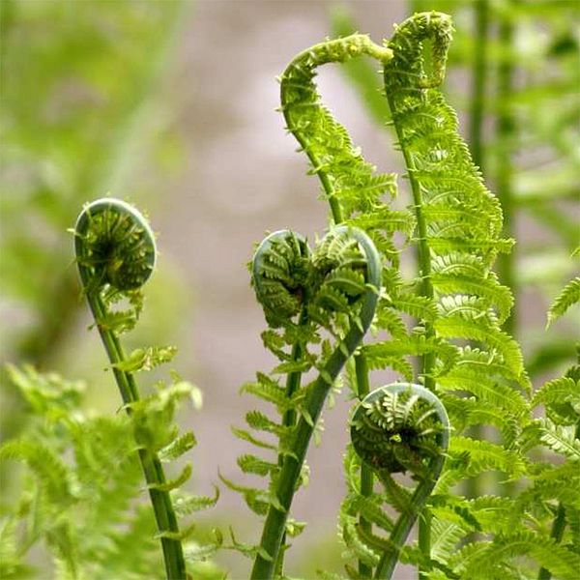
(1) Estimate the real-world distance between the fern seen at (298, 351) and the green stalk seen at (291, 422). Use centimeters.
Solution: Close to 3.1 centimeters.
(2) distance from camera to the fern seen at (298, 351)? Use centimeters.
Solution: Around 83.9 centimeters.
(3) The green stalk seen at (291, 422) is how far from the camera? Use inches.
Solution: It's about 33.0 inches away.
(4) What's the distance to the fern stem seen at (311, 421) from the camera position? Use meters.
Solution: Roughly 0.808 meters.
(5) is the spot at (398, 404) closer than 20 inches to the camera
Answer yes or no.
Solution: no
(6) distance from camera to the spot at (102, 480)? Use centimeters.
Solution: 88.8 centimeters.
